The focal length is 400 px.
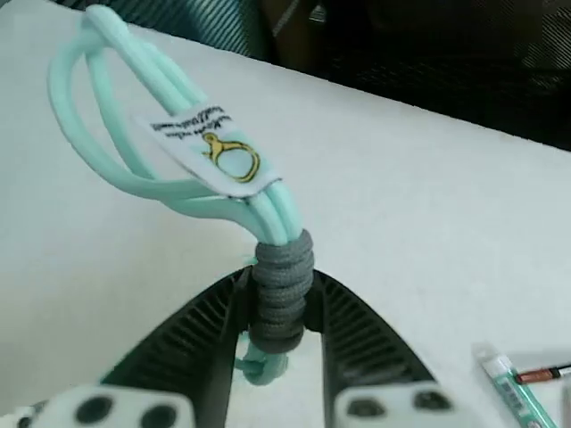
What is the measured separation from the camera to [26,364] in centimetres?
35.2

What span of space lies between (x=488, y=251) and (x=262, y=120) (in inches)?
10.32

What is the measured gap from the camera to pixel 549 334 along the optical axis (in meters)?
0.35

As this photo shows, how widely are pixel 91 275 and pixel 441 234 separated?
13.10 inches

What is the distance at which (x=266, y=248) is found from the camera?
4.84 inches

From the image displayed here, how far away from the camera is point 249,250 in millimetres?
383

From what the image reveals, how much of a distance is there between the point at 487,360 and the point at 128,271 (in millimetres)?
329

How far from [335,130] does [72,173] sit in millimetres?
281

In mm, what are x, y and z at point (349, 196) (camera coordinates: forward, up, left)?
(400, 18, -56)

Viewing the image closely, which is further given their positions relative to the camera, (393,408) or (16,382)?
(16,382)

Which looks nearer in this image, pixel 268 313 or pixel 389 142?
pixel 268 313

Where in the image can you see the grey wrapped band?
[281,285]

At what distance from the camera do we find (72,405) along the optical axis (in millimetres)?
73

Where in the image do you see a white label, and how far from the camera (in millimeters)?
[210, 147], 113 millimeters

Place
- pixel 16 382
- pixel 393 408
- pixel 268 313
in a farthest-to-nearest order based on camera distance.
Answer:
pixel 16 382 > pixel 268 313 > pixel 393 408

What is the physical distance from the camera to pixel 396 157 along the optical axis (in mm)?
414

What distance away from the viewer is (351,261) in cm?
37.6

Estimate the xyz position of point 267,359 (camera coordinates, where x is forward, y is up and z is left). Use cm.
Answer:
(14.0, -5.0, 0.9)

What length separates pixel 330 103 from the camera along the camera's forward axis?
0.44m
